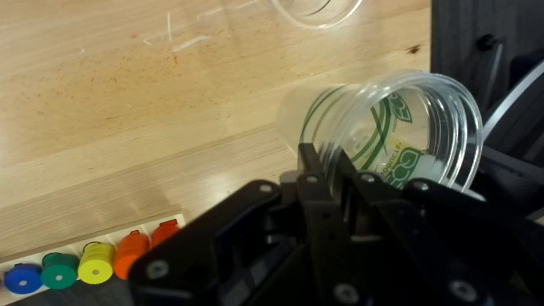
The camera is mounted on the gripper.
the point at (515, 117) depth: 127.8 centimeters
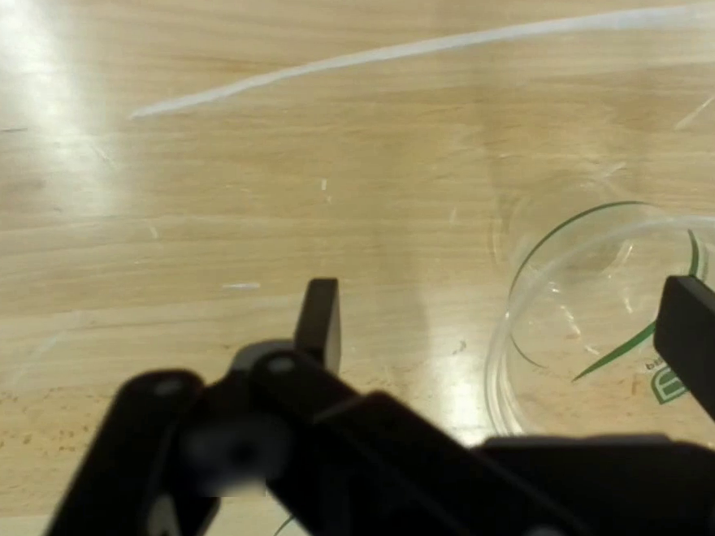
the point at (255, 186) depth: 25.9 centimeters
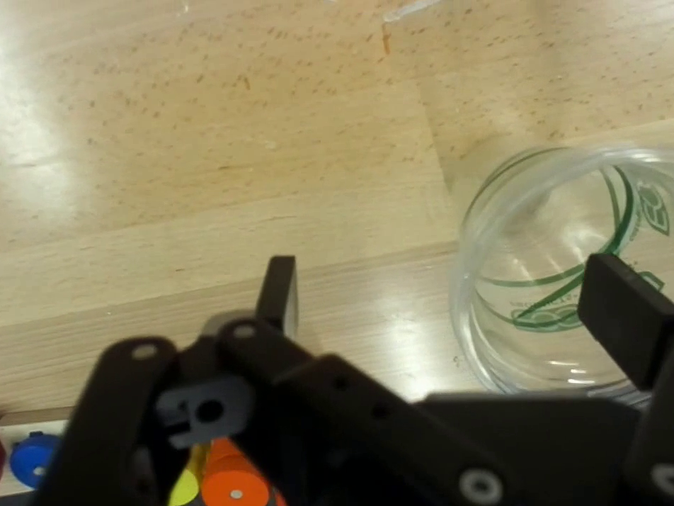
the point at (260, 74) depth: 24.6 centimeters
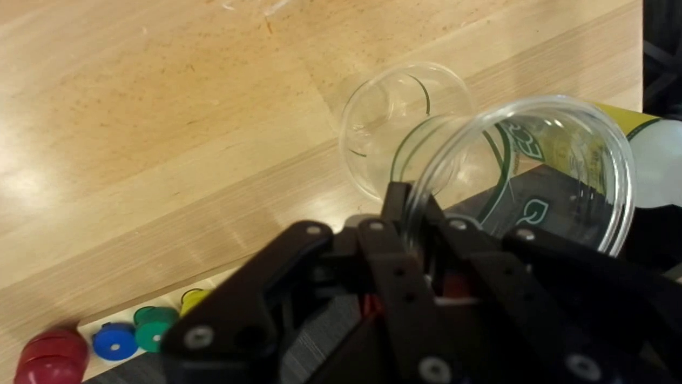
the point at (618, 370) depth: 7.4 centimeters
